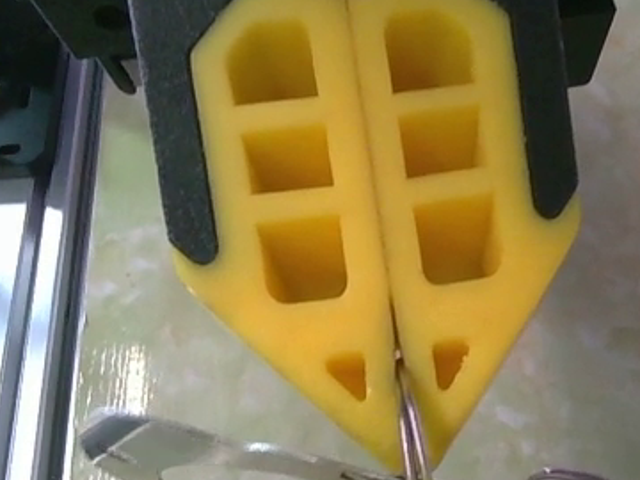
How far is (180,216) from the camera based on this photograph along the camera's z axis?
0.087 m

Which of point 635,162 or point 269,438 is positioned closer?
point 269,438

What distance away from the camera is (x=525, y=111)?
8.3 centimetres

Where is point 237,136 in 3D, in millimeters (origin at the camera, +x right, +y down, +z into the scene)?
(-10, -12, 86)

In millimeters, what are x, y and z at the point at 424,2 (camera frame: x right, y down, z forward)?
(13, -29, 84)

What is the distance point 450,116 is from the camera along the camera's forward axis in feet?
0.277

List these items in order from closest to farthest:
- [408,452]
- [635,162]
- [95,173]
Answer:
[408,452] → [635,162] → [95,173]

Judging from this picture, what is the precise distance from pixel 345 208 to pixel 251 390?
229 mm

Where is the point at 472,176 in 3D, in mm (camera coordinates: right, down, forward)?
(19, -8, 84)

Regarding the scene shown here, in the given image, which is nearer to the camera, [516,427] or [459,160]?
[459,160]

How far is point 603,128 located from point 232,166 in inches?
12.66

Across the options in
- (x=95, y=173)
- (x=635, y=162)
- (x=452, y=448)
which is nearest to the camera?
(x=452, y=448)

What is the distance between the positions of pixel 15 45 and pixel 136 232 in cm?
12.8

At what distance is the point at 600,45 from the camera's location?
0.442 feet

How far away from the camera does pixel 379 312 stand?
0.084 m

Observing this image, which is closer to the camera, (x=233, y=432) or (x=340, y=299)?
(x=340, y=299)

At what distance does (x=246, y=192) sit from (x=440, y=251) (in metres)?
0.026

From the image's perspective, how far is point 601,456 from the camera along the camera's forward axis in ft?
0.889

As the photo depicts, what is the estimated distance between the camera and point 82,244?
0.349 meters

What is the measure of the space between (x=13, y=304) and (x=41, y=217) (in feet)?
0.156

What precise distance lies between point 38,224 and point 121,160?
51 mm

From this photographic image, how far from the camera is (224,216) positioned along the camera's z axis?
8.6cm

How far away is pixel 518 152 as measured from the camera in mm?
83
